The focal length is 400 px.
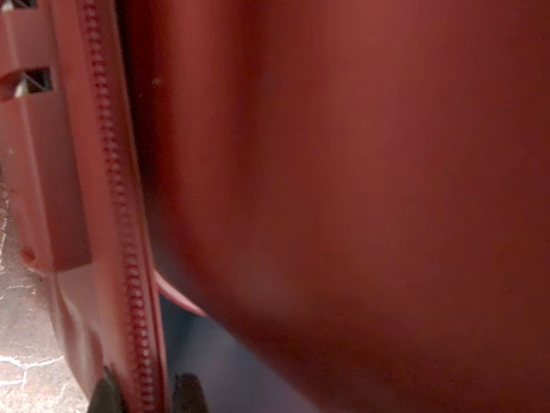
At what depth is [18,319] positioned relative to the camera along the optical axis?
0.16m

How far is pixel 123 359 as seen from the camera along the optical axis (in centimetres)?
7.8

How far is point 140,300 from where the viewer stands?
0.07m

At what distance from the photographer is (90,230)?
7.5cm

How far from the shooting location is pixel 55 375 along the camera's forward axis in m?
0.18

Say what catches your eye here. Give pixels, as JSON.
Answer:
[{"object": "loose zip track", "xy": [108, 135]}]

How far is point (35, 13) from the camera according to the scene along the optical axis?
6.6cm
